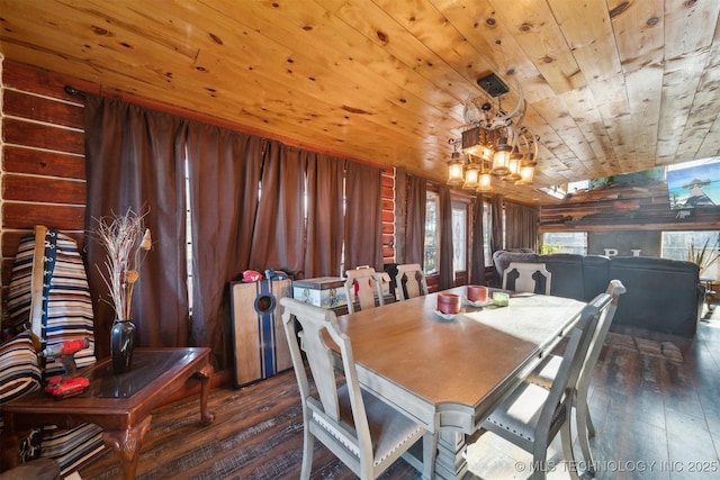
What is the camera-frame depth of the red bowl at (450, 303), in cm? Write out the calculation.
Edge pixels: (436, 303), (460, 303)
Actual size across the view ≈ 15.3 cm
Size in pixels = 460 − 436 = 24 px
Focal length ≈ 260 px
Depth = focal length × actual size / size in pixels = 260 × 15.3 / 24 = 165.8 cm
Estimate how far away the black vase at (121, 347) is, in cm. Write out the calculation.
Edge pixels: (123, 320), (123, 373)
Actual size across the view ≈ 28.6 cm
Size in pixels = 373 − 320 = 53 px
Depth = focal length × actual size / size in pixels = 260 × 28.6 / 53 = 140.3 cm
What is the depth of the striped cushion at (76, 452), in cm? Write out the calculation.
Edge pixels: (40, 449), (105, 449)
Actual size across the view ≈ 34.8 cm
Size in pixels = 105 − 40 = 65 px
Depth = focal length × actual size / size in pixels = 260 × 34.8 / 65 = 139.2 cm
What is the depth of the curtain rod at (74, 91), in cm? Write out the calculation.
Edge pixels: (63, 87), (84, 95)
Actual size across the view ≈ 14.1 cm
Size in pixels = √((84 − 63)² + (95 − 87)²) = 22 px
Depth = focal length × actual size / size in pixels = 260 × 14.1 / 22 = 166.6 cm
